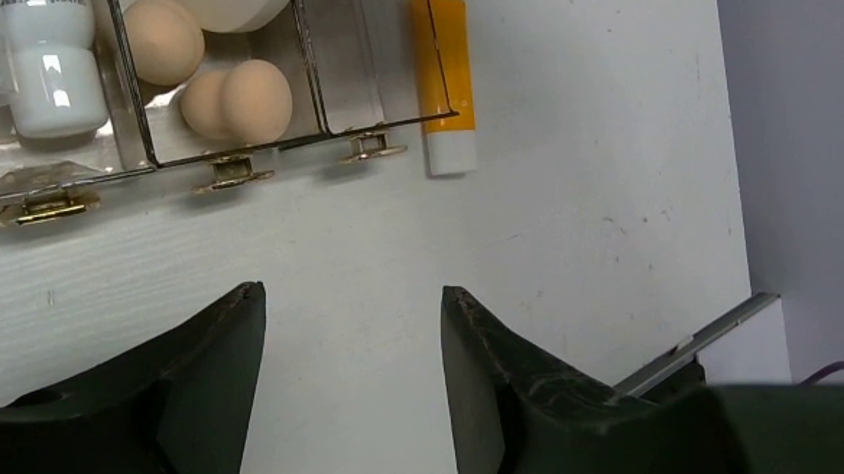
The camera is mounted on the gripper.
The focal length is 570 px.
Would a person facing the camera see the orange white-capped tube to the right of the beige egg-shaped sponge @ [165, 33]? no
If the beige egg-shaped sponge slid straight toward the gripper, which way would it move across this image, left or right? right
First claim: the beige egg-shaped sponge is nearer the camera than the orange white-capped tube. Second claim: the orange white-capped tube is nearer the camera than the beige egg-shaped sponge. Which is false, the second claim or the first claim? the second claim
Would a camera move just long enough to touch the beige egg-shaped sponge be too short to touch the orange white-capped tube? yes
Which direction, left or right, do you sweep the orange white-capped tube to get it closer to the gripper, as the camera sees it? left
